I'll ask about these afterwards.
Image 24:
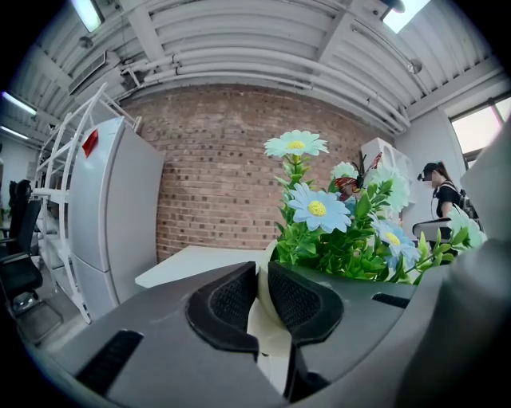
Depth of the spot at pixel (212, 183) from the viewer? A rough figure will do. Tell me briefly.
98 cm.
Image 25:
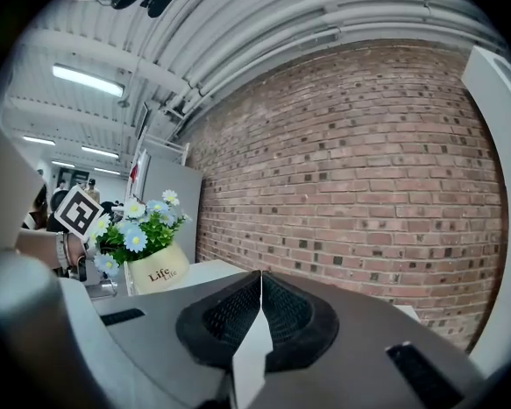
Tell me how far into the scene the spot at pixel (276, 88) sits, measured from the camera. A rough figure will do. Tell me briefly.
I'd estimate 88 cm.
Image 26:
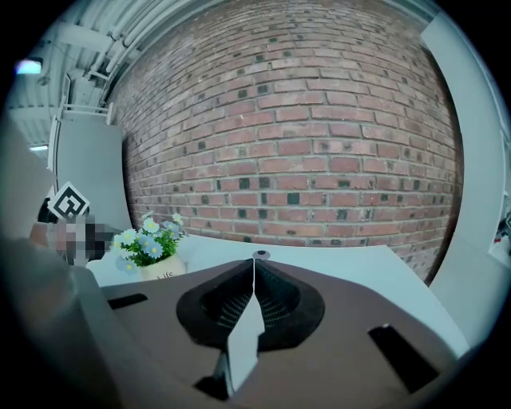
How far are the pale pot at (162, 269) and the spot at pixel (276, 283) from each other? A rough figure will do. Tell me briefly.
Somewhere around 30 cm.
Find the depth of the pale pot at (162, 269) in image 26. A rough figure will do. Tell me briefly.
Maybe 23 cm.
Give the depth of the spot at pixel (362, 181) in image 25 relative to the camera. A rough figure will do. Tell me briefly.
I'd estimate 50 cm.
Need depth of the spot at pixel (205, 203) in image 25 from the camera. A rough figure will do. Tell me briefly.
Somewhere near 125 cm.
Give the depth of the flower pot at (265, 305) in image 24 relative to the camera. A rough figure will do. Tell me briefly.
Roughly 9 cm.
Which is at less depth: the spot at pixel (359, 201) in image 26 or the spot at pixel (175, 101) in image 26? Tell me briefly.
The spot at pixel (359, 201) in image 26, it seems.
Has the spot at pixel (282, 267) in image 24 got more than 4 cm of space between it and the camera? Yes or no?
Yes.
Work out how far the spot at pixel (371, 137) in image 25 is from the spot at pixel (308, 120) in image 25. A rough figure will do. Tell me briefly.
My estimate is 37 cm.
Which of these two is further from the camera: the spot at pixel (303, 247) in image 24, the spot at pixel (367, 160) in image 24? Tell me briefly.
That's the spot at pixel (367, 160) in image 24.
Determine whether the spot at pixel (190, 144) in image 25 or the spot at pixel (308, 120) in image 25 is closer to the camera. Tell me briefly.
It's the spot at pixel (308, 120) in image 25.
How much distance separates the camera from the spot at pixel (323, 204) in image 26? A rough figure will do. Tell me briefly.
It's roughly 39 cm from the lens.
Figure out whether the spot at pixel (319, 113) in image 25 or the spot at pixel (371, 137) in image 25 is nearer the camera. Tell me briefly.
The spot at pixel (371, 137) in image 25.
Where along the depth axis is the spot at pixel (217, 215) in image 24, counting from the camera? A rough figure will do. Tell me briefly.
Its depth is about 97 cm.
